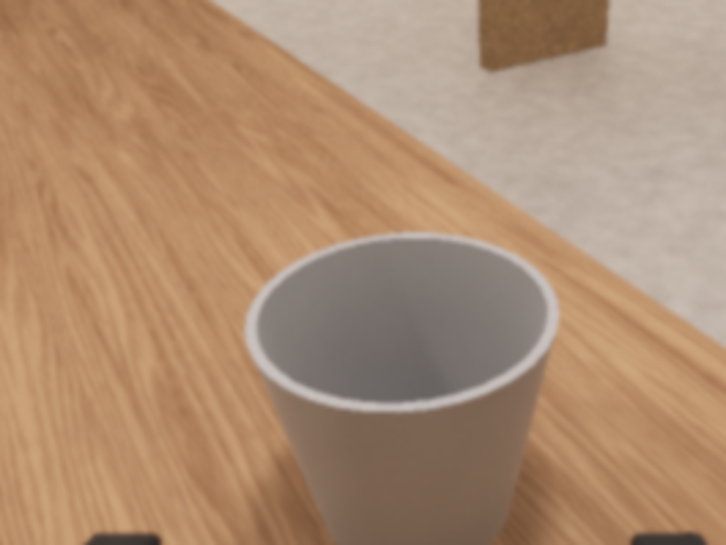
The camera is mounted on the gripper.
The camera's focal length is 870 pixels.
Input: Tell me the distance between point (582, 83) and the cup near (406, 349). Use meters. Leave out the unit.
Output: 2.631
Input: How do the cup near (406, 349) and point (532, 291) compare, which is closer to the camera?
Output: point (532, 291)
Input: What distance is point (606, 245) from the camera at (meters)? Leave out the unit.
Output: 1.885
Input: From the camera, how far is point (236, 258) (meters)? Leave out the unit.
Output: 0.445
